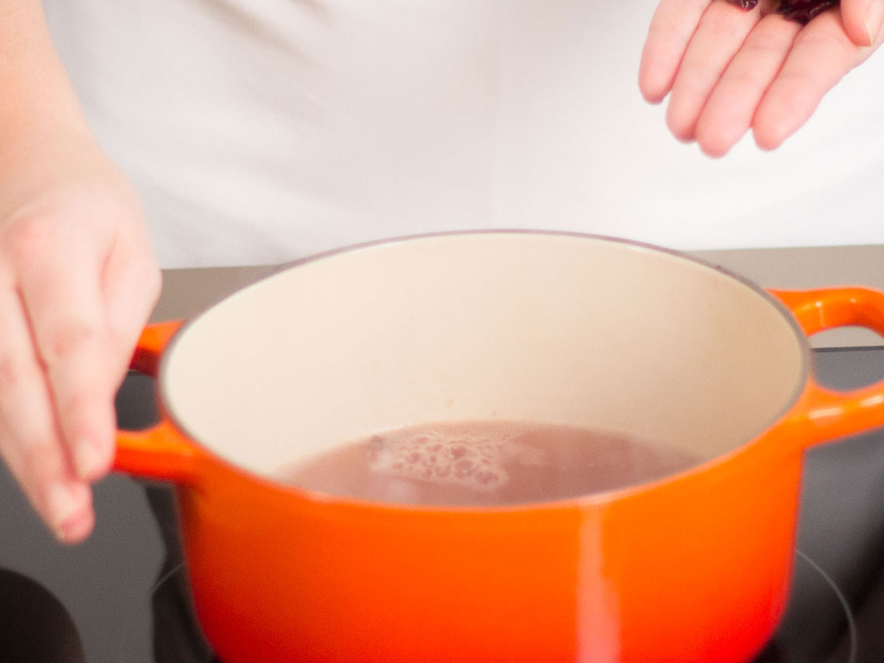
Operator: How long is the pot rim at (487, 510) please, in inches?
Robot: 8
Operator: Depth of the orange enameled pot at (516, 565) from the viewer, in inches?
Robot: 28
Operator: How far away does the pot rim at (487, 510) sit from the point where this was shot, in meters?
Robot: 0.69
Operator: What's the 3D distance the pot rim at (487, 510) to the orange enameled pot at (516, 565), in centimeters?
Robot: 2
